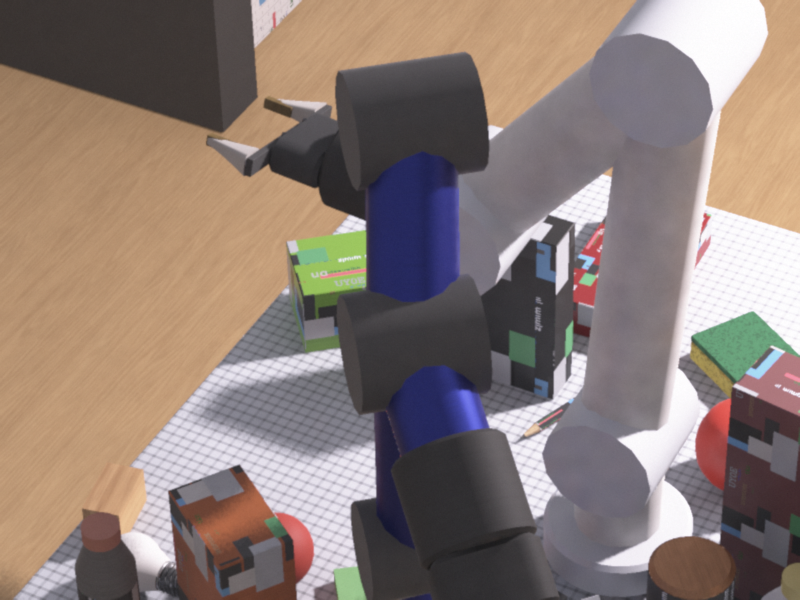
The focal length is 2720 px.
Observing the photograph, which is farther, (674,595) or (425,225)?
(674,595)

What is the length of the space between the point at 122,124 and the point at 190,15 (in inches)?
8.47

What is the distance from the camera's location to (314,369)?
7.901 feet

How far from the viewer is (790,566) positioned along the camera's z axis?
6.624 feet

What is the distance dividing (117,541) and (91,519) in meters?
0.027

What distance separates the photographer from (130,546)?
2177mm

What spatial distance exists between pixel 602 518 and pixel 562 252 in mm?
241

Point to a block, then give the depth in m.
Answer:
(118, 494), 2.241 m

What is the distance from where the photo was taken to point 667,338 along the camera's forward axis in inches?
80.36

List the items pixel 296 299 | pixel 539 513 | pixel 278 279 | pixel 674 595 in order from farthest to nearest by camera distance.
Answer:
pixel 278 279
pixel 296 299
pixel 539 513
pixel 674 595

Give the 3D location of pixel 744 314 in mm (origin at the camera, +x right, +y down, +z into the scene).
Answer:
(306, 13, 2412)

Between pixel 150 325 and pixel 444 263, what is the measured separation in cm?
178.2

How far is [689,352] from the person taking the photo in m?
2.415

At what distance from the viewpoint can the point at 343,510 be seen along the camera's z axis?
89.43 inches

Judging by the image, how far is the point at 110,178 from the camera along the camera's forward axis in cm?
366.1

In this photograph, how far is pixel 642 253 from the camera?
1979mm

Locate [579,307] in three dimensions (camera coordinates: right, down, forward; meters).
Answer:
(0.160, 0.007, 2.415)

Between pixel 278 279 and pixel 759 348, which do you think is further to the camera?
pixel 278 279
